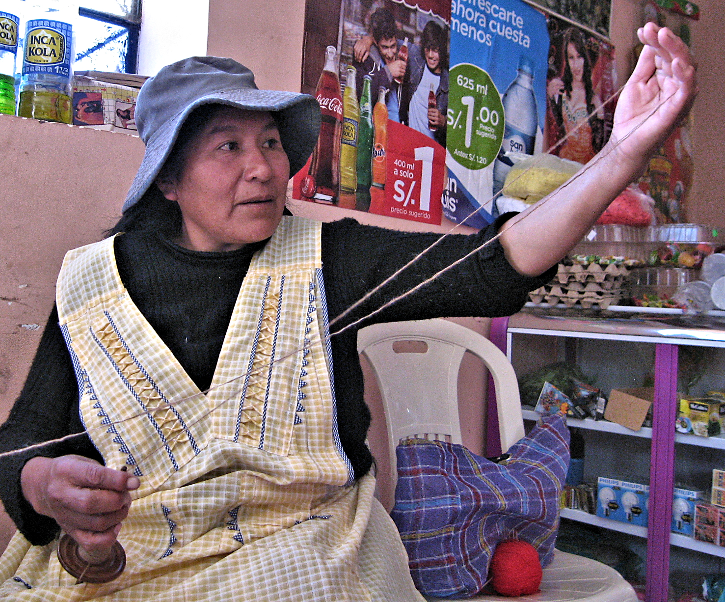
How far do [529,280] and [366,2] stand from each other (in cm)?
104

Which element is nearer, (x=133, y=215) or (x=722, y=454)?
(x=133, y=215)

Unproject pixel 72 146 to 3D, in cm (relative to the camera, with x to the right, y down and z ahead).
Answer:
(-55, -29, 115)

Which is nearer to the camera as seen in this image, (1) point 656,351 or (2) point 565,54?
(1) point 656,351

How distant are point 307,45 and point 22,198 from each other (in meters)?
0.70

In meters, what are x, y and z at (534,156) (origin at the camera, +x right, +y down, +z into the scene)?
(0.52, -0.44, 1.85)

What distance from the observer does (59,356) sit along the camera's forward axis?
3.01 feet

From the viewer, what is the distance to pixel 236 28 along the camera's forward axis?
1.29 m

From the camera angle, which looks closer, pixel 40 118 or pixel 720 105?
pixel 40 118

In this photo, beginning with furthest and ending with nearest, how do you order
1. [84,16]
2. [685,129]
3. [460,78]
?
[685,129] → [460,78] → [84,16]

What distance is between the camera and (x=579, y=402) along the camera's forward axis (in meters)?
1.72

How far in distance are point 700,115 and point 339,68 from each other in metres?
1.84

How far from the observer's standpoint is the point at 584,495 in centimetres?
171

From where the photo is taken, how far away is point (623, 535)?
5.30 ft

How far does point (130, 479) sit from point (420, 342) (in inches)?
42.1

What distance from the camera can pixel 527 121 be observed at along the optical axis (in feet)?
6.37

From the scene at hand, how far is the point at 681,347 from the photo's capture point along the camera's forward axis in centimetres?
152

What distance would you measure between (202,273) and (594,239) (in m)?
1.41

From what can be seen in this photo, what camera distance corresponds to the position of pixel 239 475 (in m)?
0.79

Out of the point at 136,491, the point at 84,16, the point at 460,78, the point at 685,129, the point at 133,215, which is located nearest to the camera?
the point at 136,491

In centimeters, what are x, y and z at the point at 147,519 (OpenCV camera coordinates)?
(-28, 28, 79)

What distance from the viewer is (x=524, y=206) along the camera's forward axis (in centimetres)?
162

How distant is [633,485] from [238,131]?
4.36 feet
